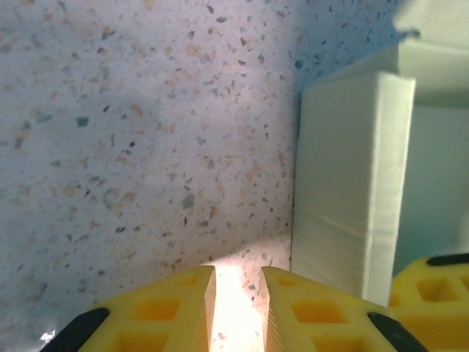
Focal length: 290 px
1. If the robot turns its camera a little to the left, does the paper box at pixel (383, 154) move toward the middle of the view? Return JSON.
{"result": "no"}
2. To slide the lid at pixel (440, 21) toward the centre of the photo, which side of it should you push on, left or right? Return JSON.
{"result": "right"}
